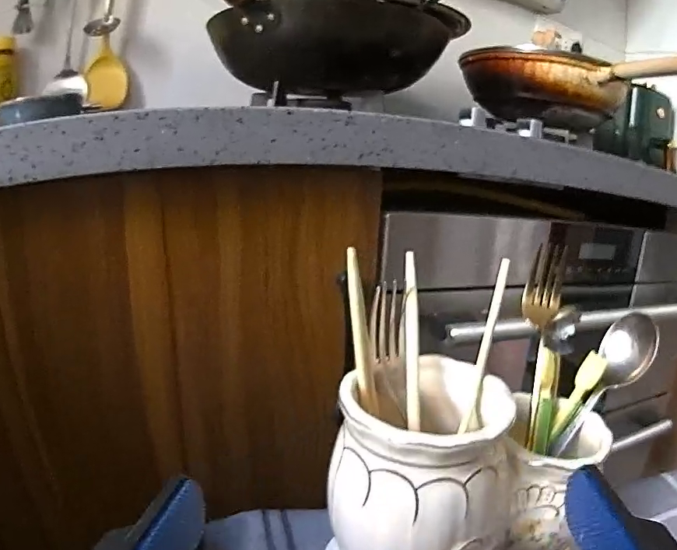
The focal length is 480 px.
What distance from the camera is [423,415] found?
9.76 inches

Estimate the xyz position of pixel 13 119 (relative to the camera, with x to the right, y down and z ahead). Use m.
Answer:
(-0.424, -0.218, 0.497)

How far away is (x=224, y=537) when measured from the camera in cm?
33.9

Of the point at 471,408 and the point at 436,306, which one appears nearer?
the point at 471,408

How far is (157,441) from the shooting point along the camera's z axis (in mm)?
400

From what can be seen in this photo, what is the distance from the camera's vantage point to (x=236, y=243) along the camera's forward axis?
0.384 meters

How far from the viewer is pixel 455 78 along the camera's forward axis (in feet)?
3.358

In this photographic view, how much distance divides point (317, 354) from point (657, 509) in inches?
13.72

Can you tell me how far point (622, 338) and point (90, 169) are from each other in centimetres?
37.8

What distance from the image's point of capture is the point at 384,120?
1.216ft

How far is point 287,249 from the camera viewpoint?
1.318 feet

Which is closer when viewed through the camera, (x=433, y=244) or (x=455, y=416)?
(x=455, y=416)

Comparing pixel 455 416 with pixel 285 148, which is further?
pixel 285 148

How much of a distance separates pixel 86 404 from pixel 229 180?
0.226 meters

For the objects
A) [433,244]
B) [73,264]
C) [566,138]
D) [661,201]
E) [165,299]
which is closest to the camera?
[73,264]

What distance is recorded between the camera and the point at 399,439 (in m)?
0.188

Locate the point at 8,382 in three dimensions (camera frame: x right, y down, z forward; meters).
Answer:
(-0.287, 0.079, 0.335)

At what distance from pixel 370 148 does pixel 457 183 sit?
0.206 metres

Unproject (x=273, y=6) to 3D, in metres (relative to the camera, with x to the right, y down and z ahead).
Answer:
(-0.084, -0.324, 0.509)

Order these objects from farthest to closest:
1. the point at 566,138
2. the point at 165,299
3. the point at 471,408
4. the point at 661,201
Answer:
the point at 566,138 > the point at 661,201 > the point at 165,299 > the point at 471,408

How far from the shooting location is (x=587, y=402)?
0.270 meters

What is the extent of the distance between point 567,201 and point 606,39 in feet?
2.908

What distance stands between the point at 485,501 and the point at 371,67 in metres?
0.543
